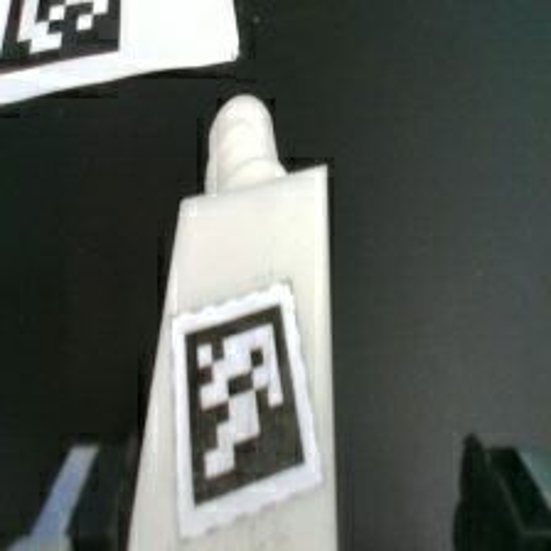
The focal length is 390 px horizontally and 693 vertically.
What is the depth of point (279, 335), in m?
0.078
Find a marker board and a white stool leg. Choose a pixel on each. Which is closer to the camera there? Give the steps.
Marker board: pixel (99, 45), depth: about 16.5 cm
White stool leg: pixel (247, 321), depth: about 7.9 cm
Depths: 7.9 < 16.5
Closer to the camera: white stool leg
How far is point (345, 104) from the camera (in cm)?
15.7
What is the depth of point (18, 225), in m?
0.131
